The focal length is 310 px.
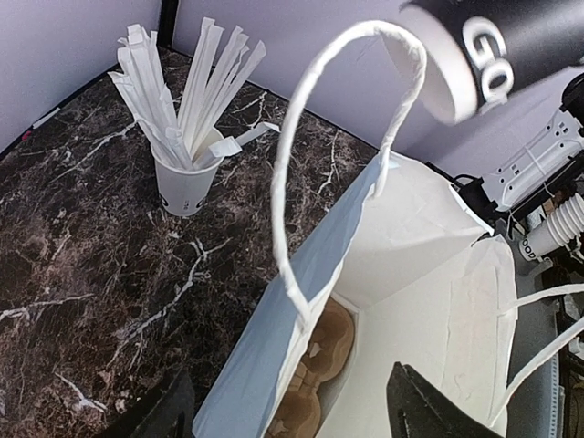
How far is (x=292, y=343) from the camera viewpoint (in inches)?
4.42

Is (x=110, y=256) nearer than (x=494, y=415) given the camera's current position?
No

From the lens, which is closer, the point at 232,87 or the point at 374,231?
the point at 374,231

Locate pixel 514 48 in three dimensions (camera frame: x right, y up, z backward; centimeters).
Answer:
(9.8, 7.3, -9.4)

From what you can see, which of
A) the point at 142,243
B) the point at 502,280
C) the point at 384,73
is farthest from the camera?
the point at 384,73

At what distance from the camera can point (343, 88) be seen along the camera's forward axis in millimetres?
638

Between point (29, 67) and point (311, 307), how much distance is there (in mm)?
557

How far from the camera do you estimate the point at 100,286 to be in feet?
1.065

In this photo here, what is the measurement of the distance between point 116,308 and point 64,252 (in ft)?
0.340

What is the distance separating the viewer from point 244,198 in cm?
46.2

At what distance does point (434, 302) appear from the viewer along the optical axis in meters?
0.235

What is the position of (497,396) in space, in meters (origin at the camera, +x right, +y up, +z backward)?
(0.117, -0.096, -0.125)

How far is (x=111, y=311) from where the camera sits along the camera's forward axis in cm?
31.5

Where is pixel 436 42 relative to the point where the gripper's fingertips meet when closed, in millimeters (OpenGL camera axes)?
(59, 126, -10)

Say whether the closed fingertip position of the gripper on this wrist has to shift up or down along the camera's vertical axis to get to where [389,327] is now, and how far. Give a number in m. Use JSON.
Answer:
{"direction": "down", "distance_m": 0.052}

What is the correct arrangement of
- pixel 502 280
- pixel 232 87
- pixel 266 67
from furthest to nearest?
pixel 266 67
pixel 232 87
pixel 502 280

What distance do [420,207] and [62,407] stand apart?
1.318 ft

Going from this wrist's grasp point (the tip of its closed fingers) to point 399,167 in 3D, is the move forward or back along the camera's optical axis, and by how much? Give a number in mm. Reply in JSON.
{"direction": "forward", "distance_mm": 109}

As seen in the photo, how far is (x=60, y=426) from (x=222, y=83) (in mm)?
423

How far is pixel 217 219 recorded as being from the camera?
1.406ft

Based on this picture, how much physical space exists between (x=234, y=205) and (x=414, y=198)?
28.8 centimetres

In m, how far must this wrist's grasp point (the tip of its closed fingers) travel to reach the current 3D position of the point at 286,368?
0.017

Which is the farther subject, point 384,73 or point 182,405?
point 384,73

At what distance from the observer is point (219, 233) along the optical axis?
419 millimetres

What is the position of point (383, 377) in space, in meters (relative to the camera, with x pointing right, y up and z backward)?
(0.091, -0.143, -0.252)

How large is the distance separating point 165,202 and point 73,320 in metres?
0.190

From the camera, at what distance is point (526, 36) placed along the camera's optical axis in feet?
0.298
